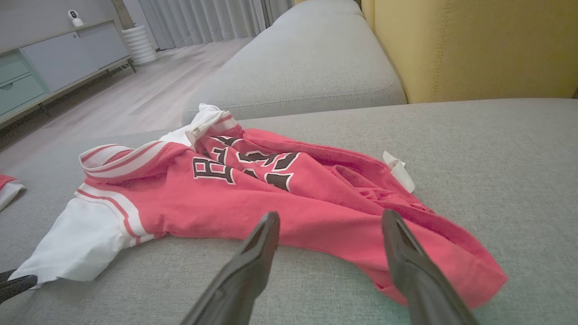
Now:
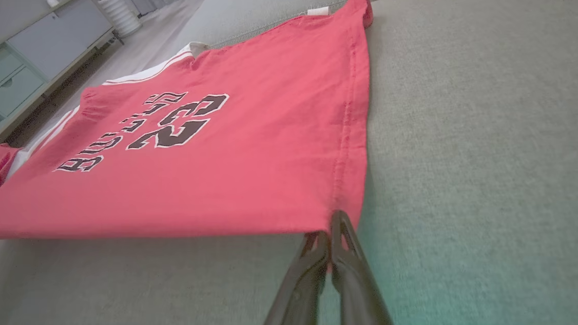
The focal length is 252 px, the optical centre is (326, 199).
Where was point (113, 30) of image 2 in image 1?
[128, 58]
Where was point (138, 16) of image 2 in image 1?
[157, 50]
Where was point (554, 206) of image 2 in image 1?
out of view
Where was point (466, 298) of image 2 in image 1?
out of view
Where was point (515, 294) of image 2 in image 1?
out of view
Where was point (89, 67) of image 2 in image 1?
[95, 86]
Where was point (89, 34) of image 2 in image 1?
[104, 57]
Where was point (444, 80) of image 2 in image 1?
[471, 215]
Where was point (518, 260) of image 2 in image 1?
out of view
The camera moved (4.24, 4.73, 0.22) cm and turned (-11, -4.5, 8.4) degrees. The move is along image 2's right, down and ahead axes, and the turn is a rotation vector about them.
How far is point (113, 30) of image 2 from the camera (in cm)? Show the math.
Match in image 1: (128, 58)
Lens distortion: too large to triangulate
Estimated depth: about 237.7 cm
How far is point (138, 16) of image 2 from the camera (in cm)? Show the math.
Match in image 1: (157, 50)
Lens distortion: too large to triangulate
Estimated depth: about 315.2 cm
